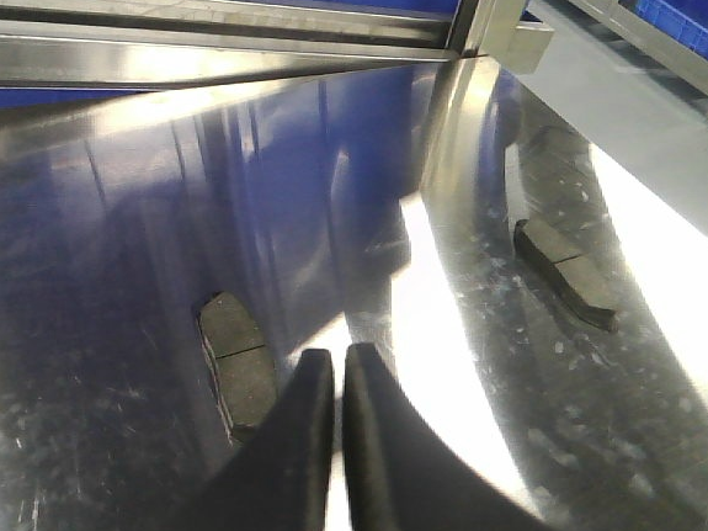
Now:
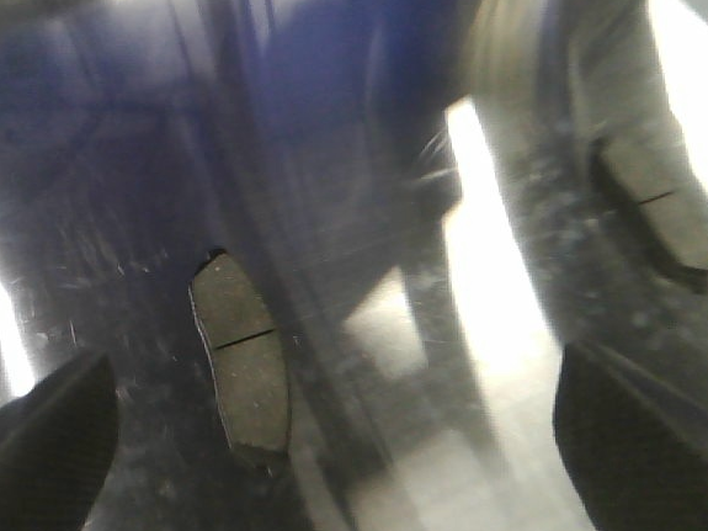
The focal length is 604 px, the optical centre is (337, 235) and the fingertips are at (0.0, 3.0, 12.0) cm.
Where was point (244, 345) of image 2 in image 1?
[241, 355]
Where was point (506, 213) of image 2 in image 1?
[445, 272]
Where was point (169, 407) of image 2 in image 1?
[178, 403]
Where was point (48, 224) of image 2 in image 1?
[84, 275]
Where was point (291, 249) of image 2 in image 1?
[276, 293]
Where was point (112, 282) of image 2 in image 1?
[134, 314]
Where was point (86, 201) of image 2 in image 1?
[115, 258]
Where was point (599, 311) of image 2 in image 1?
[526, 341]
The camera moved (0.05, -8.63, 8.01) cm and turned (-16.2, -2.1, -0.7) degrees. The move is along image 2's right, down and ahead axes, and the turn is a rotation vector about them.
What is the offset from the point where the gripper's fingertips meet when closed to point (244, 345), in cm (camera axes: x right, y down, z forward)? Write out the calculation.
Match in image 1: (241, 355)
Lens distortion: small
Corrected for the turn = (241, 355) rotated by (16.2, 2.1, 0.7) degrees = (265, 181)
Parallax in y = 181 - 345 = -164 px
Pixels from centre = 181 - 235 = -54 px
Depth = (focal length × move down - pixels from centre × move ahead) / parallax = (604 × (-8.63) - (-54) × 8.01) / (-164) = (-5212.52 - (-432.54)) / (-164) = -4779.98 / (-164) = 29.1 cm
Right of the camera = (x - centre x) × depth / focal length = (244 - 337) × 29.1 / 604 = -4.5 cm
Down from the camera = (y - centre y) × depth / focal length = (345 - 235) × 29.1 / 604 = 5.3 cm
Offset = (right, down, depth) - fingertips = (-4.5, 5.3, 29.1) - (0.0, 3.0, 12.0) = (-4.5, 2.3, 17.1) cm
Is that point where the fingertips would close? no
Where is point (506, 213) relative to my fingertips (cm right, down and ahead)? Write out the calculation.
Match in image 1: (445, 272)
Lens distortion: small
Corrected for the turn = (445, 272) rotated by (16.2, 2.1, 0.7) degrees = (471, 100)
Parallax in y = 100 - 213 = -113 px
Pixels from centre = 100 - 235 = -135 px
Depth = (focal length × move down - pixels from centre × move ahead) / parallax = (604 × (-8.63) - (-135) × 8.01) / (-113) = (-5212.52 - (-1081.35)) / (-113) = -4131.17 / (-113) = 36.6 cm
Right of the camera = (x - centre x) × depth / focal length = (506 - 337) × 36.6 / 604 = 10.2 cm
Down from the camera = (y - centre y) × depth / focal length = (213 - 235) × 36.6 / 604 = -1.3 cm
Offset = (right, down, depth) - fingertips = (10.2, -1.3, 36.6) - (0.0, 3.0, 12.0) = (10.2, -4.3, 24.6) cm
Is that point where the fingertips would close? no
